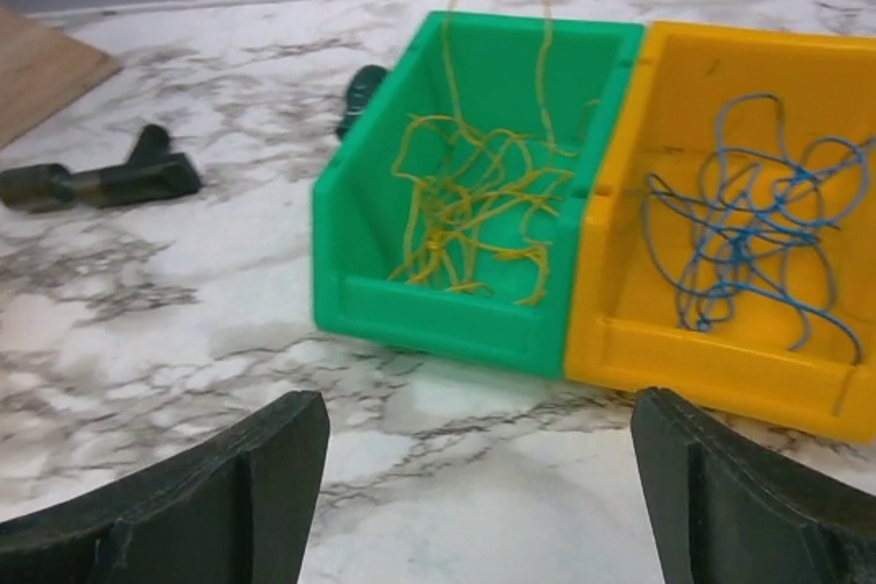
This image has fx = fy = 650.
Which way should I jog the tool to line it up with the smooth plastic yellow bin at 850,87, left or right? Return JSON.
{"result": "right"}
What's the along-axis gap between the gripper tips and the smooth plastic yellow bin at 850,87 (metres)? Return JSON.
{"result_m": 0.190}
